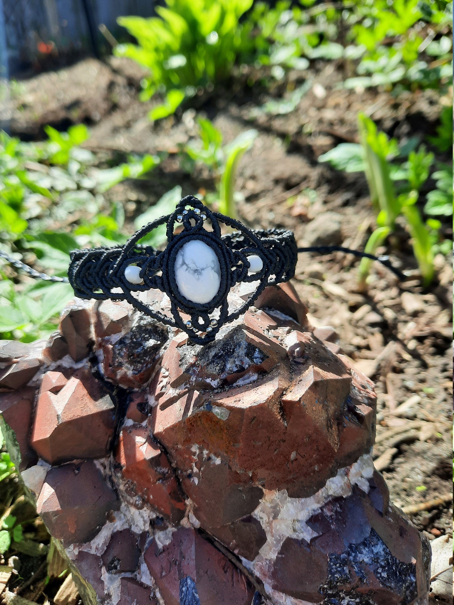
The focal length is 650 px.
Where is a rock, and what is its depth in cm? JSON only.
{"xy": [265, 423], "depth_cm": 18.2}
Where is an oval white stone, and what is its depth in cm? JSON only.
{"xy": [197, 272], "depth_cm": 19.2}
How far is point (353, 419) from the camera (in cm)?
19.2
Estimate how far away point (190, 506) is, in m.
0.19
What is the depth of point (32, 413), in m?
0.20
